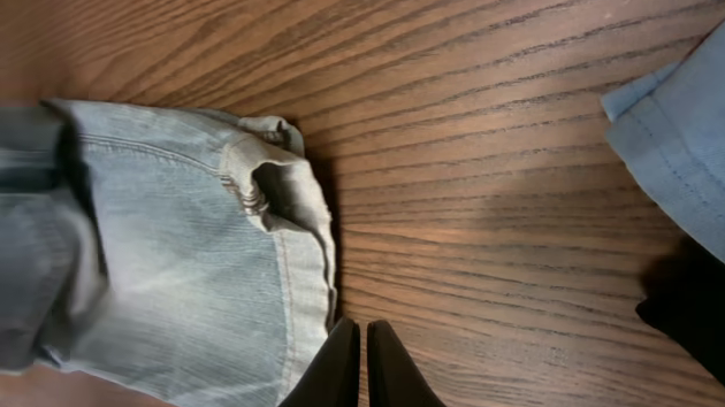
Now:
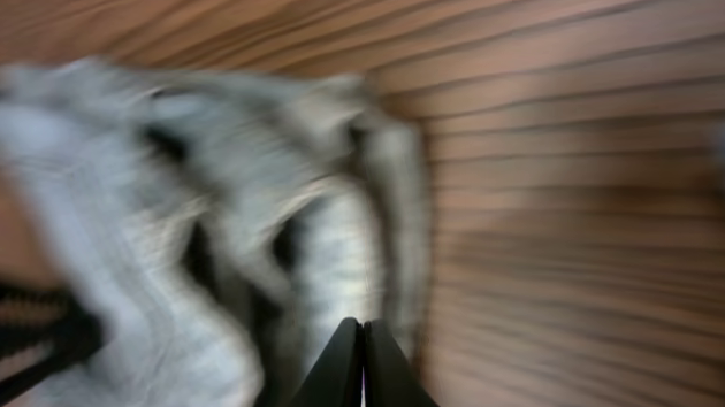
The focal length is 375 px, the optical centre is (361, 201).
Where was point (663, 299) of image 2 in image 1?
[582, 230]
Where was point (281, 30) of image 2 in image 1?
[275, 55]
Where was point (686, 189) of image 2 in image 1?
[585, 145]
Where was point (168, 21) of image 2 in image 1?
[182, 56]
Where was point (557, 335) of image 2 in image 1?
[513, 271]
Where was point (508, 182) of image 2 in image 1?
[461, 155]
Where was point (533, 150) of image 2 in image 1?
[475, 128]
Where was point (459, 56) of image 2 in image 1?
[413, 63]
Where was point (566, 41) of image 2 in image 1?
[488, 45]
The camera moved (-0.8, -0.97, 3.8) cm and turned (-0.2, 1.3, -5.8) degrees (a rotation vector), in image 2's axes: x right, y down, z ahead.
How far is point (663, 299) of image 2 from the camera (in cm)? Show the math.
Same point in image 1: (582, 230)
Lens distortion: small
Corrected for the turn = (582, 230) rotated by (0.2, -1.3, 5.8) degrees = (567, 250)
Parallax in x = 567 - 663 = -96 px
Pixels from centre = 567 - 361 = 206 px
Depth = (focal length * move right - pixels from centre * move ahead) / parallax = (375 * (-0.8) - 206 * 3.8) / (-96) = (-300 - 782.8) / (-96) = -1082.8 / (-96) = 11.3 cm
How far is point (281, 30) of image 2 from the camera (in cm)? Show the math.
Same point in image 1: (275, 55)
Lens distortion: small
Corrected for the turn = (275, 55) rotated by (0.2, -1.3, 5.8) degrees = (281, 44)
Parallax in y = 44 - 30 = 14 px
Pixels from centre = 44 - 201 = -157 px
Depth = (focal length * move down - pixels from centre * move ahead) / parallax = (375 * (-0.97) - (-157) * 3.8) / 14 = (-363.75 - (-596.6)) / 14 = 232.85 / 14 = 16.6 cm
